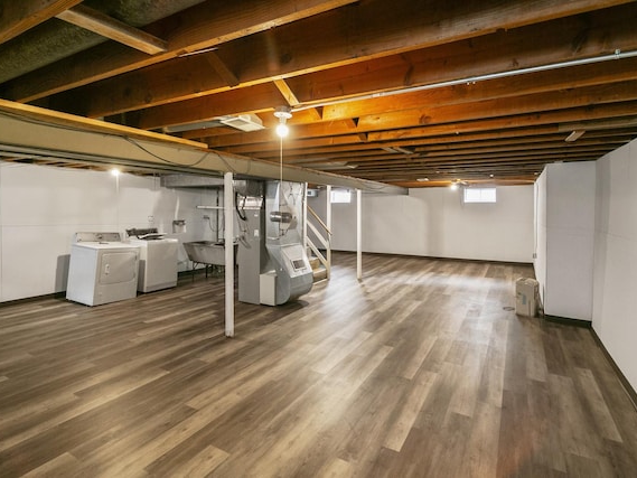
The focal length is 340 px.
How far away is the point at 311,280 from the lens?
556cm

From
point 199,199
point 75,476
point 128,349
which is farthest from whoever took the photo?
point 199,199

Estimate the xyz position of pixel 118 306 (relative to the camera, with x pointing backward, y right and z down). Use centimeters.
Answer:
(-524, -303, 102)

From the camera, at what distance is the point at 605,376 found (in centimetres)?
300

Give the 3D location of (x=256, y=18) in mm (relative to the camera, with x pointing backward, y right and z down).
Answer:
(-1275, -228, -820)

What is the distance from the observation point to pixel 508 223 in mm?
8999

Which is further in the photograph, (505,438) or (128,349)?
(128,349)

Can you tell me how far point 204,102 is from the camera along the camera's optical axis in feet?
8.24

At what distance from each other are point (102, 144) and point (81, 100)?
1.16 feet

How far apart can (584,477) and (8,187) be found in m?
7.19

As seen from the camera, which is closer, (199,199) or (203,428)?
(203,428)

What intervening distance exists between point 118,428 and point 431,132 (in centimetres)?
322

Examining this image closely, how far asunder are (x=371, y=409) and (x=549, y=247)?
3.49 metres

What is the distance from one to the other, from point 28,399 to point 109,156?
2.00m

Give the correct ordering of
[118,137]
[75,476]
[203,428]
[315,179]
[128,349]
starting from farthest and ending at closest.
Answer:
[315,179]
[128,349]
[118,137]
[203,428]
[75,476]

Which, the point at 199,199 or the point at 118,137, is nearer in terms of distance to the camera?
the point at 118,137

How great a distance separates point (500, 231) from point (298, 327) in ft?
23.5

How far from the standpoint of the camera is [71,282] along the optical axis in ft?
18.2

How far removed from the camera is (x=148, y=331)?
4160 mm

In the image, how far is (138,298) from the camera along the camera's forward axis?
5696 millimetres

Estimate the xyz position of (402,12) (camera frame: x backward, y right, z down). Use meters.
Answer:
(-1.37, 0.34, -0.91)

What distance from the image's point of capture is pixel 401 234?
34.6 ft

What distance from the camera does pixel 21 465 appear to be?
6.54ft
